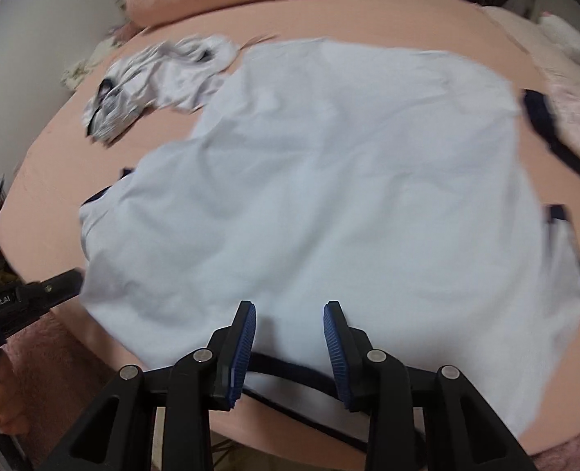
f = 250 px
What's the camera depth reading for point (x=186, y=53) in millimeters? A rough figure will do.
309 mm.
Need depth of point (x=225, y=51) from the camera. Give it in millimeters. A rough figure will do.
308 mm.
How far do you reckon point (x=459, y=412) is from the white shirt seen at (x=329, y=191) in millimeters? A rough figure will do.
148 mm.
From point (x=465, y=267), how far is point (x=225, y=51) in millimeters? A rough figure will do.
415 mm.
Determine whether the white shirt seen at (x=329, y=191) or point (x=392, y=310) is closer to the camera.
Point (x=392, y=310).
Depth of point (x=280, y=222) from the viewer in millimeters? A rough figure will do.
165 mm.
